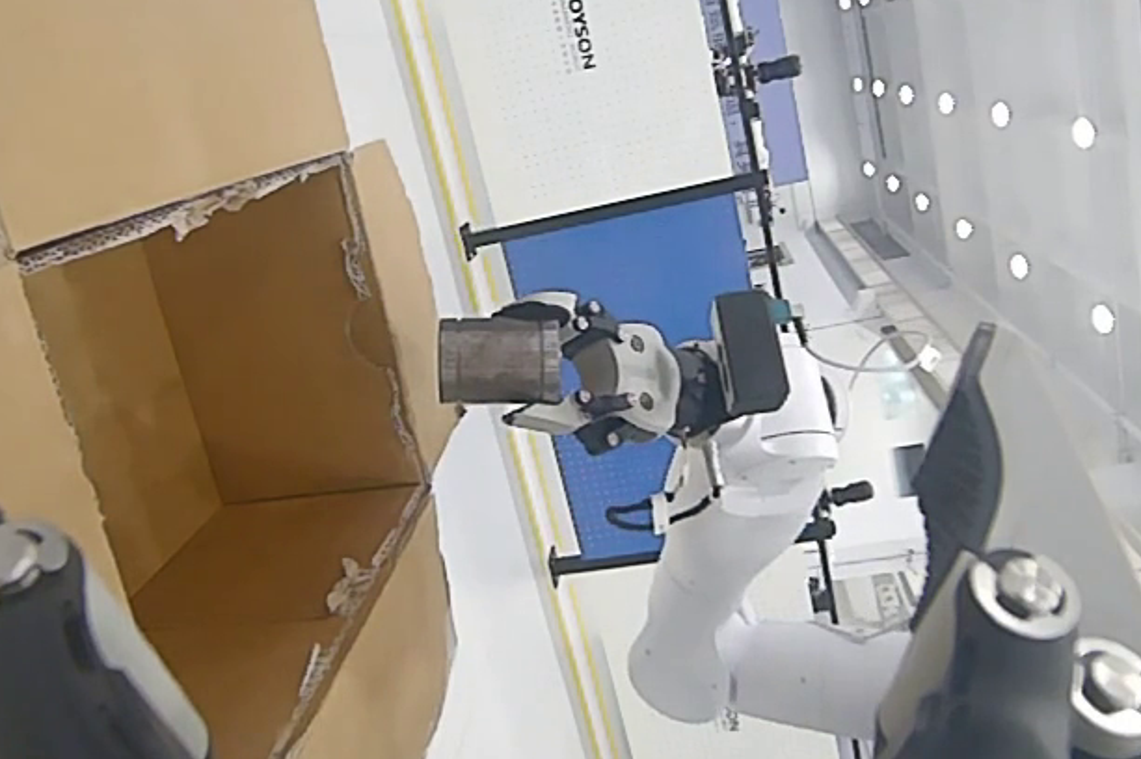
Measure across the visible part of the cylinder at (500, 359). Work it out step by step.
True size: about 7.0 cm
Opposite edges: (438, 359), (561, 359)
Size in the image = 561 - 438 = 123 px
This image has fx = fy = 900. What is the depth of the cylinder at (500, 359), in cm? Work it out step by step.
Depth = focal length * true size / size in the image = 900 * 7.0 / 123 = 51.2 cm
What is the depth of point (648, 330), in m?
0.58
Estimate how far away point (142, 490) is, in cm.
54.2
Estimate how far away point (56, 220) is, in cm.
27.8
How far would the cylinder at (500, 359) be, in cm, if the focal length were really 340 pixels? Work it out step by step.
Depth = focal length * true size / size in the image = 340 * 7.0 / 123 = 19.3 cm
